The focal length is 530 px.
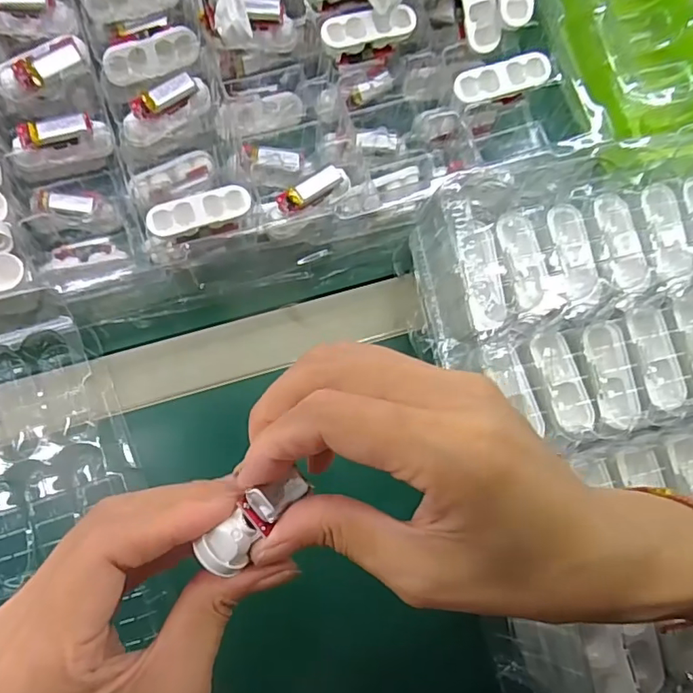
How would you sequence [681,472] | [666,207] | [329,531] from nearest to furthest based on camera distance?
[329,531]
[681,472]
[666,207]

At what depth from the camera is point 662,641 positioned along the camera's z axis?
297mm

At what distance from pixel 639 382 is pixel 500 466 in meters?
0.24

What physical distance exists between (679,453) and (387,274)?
21.1 centimetres

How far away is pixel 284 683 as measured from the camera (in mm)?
328

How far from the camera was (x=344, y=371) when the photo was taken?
16.2 centimetres

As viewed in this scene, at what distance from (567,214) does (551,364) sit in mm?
95

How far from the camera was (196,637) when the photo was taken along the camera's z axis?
0.509 ft

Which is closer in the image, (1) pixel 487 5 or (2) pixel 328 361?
(2) pixel 328 361

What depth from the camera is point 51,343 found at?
1.102 ft

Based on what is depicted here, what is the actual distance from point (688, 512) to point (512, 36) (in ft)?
1.15

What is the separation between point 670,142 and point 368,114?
0.19m

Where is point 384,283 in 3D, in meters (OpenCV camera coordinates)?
(0.023, -0.037, 0.387)

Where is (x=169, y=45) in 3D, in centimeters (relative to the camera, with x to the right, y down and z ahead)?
(-12.0, -19.0, 37.6)

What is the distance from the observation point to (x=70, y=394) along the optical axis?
32.9 centimetres

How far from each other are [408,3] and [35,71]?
24.1 cm

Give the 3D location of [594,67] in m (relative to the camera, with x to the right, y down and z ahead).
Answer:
(0.174, -0.192, 0.450)

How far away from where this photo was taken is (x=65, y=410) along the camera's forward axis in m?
0.33

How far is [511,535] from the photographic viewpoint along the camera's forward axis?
143 millimetres

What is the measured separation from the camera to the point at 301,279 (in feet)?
1.27

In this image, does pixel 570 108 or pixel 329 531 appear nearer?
pixel 329 531

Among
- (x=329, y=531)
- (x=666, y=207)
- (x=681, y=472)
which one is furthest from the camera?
(x=666, y=207)
